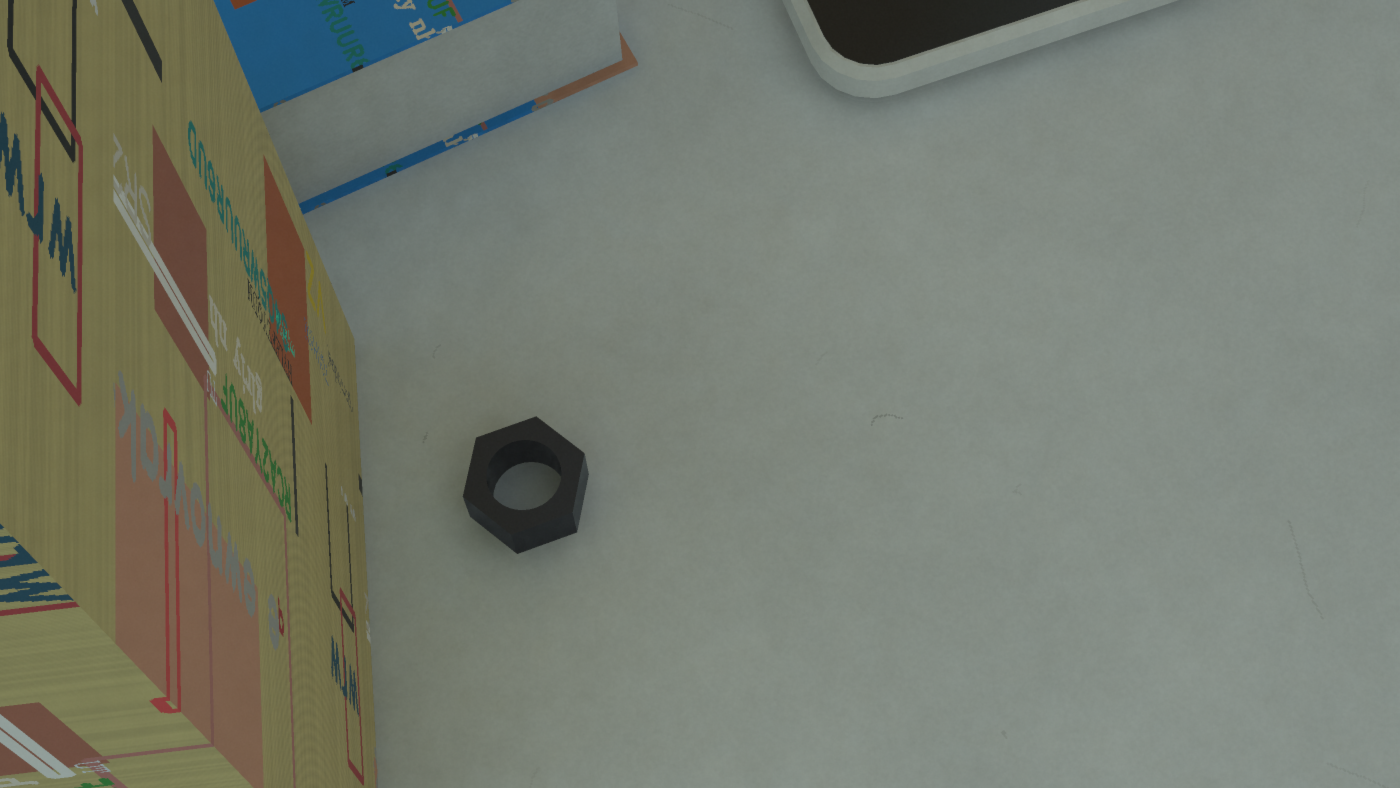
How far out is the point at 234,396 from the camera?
0.726 ft

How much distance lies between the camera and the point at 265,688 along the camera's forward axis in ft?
0.721

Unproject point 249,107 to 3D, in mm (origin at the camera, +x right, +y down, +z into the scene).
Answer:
(-54, -34, 250)

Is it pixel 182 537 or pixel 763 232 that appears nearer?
pixel 182 537

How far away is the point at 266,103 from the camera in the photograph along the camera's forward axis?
0.299 metres

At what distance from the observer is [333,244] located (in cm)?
32.5

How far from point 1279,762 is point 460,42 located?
157mm

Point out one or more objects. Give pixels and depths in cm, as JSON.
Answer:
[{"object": "nut", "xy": [515, 452], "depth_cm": 30.5}]

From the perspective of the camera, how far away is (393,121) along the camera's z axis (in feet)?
1.049

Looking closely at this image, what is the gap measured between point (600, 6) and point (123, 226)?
0.490ft

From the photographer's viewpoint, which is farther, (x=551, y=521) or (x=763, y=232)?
(x=763, y=232)

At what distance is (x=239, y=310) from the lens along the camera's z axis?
23.0 cm

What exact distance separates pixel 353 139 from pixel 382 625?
75mm

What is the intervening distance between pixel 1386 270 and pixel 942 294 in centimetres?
6.8

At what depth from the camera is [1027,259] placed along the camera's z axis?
320 mm

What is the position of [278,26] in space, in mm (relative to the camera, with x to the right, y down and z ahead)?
(-62, -54, 304)

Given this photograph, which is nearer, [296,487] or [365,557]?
[296,487]

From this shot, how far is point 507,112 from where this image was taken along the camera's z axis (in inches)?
13.09
